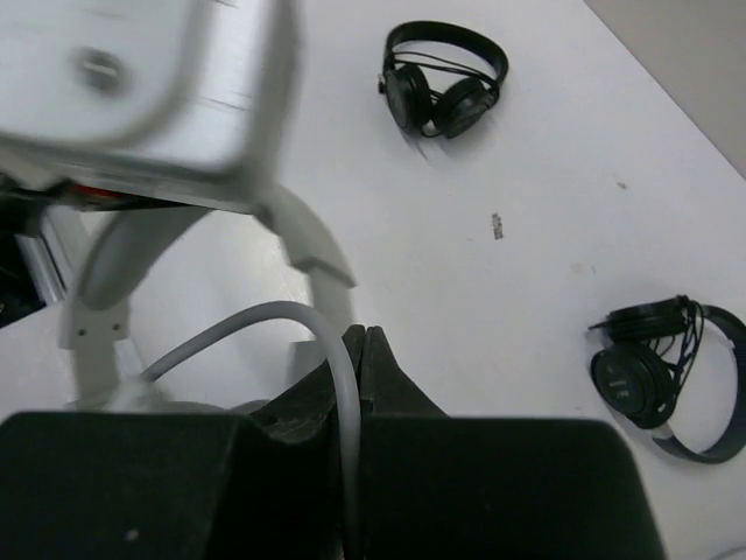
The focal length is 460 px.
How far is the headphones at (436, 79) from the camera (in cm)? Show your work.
Physical size ≈ 13.4 cm
Edge pixels: (382, 66), (497, 95)
Apparent size = √((497 - 382)² + (95 - 66)²) = 119 px
Distance from the camera = focal length × physical size / apparent size = 460 × 13.4 / 119 = 51.8 cm
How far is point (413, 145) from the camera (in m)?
0.533
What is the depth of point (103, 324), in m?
0.257
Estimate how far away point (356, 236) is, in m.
0.491
